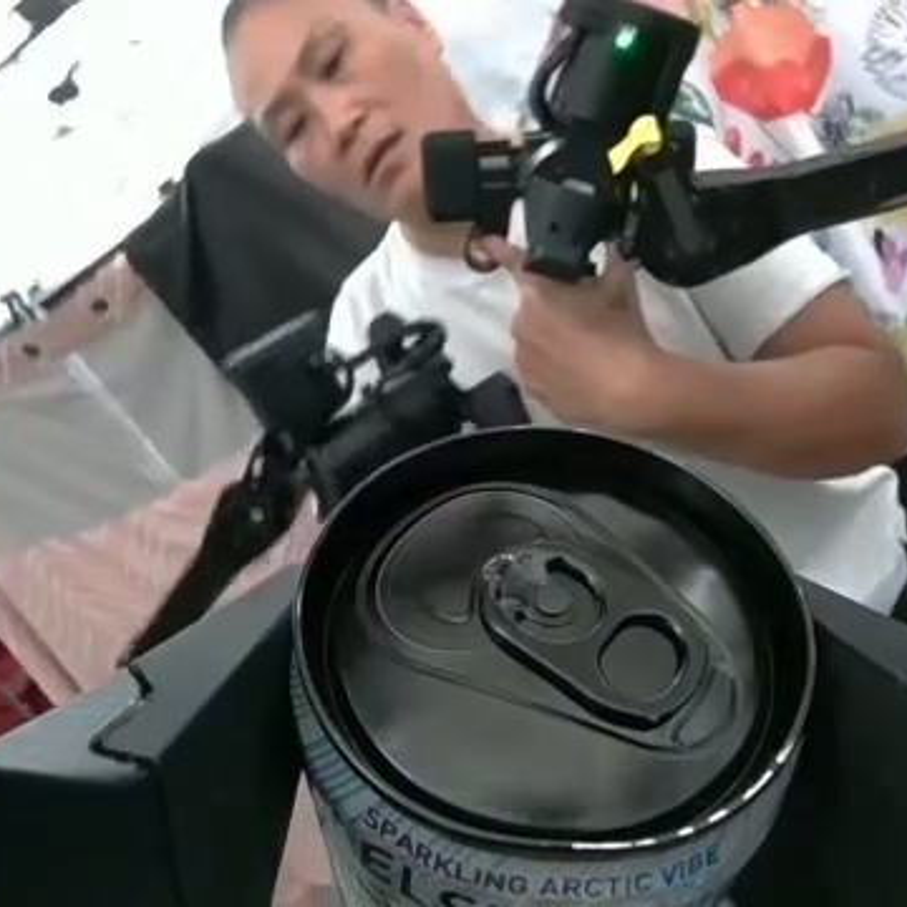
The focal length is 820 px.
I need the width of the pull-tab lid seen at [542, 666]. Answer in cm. 4.6 cm
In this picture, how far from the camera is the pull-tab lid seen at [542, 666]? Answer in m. 0.085 m
